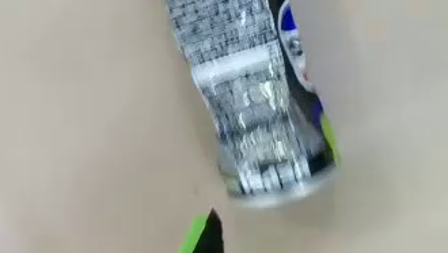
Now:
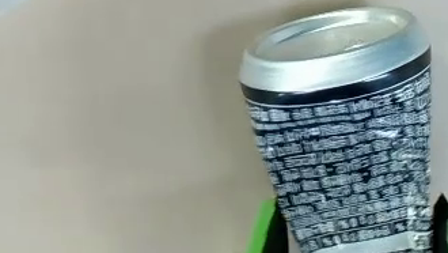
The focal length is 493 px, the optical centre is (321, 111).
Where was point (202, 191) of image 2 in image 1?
[147, 73]
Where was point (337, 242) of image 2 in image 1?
[214, 56]
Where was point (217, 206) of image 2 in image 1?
[158, 86]
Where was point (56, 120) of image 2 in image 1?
[53, 25]
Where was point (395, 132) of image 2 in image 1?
out of view
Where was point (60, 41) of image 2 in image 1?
out of view
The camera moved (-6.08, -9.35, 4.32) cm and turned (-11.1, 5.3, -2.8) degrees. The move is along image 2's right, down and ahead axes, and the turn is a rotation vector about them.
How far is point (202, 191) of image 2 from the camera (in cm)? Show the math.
In image 1: (147, 73)
Lens distortion: too large to triangulate
Estimated depth ≈ 16.8 cm
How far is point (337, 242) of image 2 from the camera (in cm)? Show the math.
In image 1: (214, 56)
Lens distortion: small
With the camera's turn undone = (214, 56) rotated by (11.1, -5.3, 2.8) degrees = (165, -54)
Shift in y = -54 - 242 = -296 px
Pixels from centre = -54 - 111 = -165 px
Depth = (focal length × move down - pixels from centre × move ahead) / shift = (493 × (-9.35) - (-165) × 4.32) / (-296) = (-4609.55 - (-712.8)) / (-296) = -3896.75 / (-296) = 13.2 cm
